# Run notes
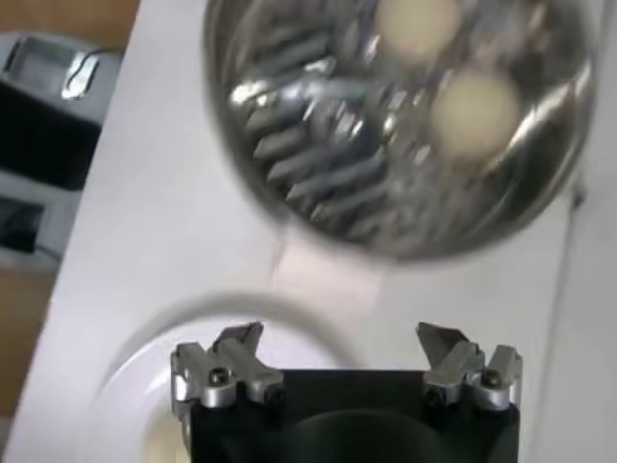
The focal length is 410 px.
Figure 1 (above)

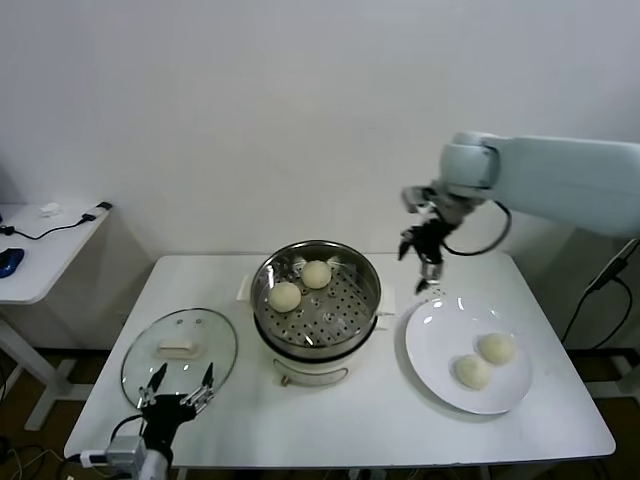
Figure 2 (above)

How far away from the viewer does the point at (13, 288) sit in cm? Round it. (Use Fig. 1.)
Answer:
111 centimeters
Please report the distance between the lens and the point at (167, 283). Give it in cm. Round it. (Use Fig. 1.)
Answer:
48 centimeters
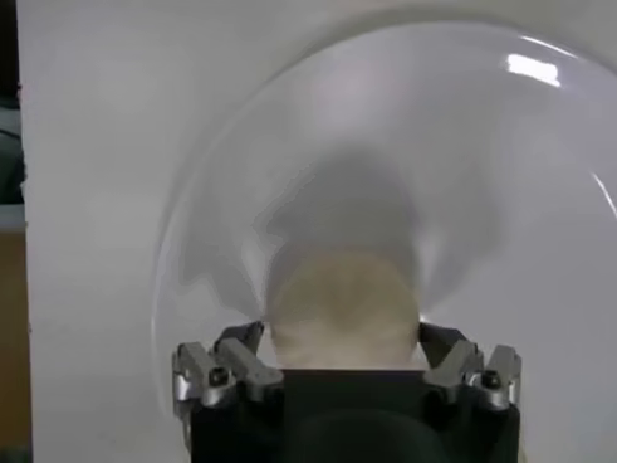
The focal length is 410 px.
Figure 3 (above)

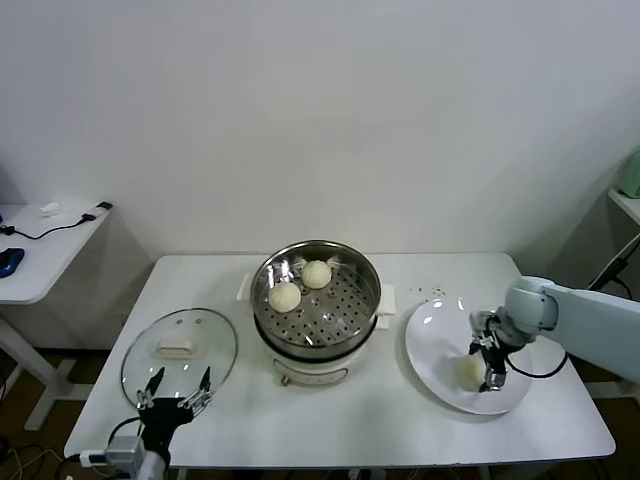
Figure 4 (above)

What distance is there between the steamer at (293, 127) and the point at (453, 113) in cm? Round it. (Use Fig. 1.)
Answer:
13 centimeters
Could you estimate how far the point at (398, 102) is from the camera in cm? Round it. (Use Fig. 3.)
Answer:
22 centimeters
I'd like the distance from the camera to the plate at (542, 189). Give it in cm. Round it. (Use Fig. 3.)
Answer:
23 centimeters
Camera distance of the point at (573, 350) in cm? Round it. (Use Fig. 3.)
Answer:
24 centimeters
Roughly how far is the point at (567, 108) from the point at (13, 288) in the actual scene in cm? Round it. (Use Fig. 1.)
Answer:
129 centimeters
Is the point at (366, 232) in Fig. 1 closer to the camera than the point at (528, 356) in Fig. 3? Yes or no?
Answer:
no
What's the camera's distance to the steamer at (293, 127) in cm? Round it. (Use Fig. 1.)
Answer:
36 centimeters
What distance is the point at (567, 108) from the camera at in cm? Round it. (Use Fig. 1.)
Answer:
30 centimeters
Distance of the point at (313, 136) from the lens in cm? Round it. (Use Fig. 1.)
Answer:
36 centimeters
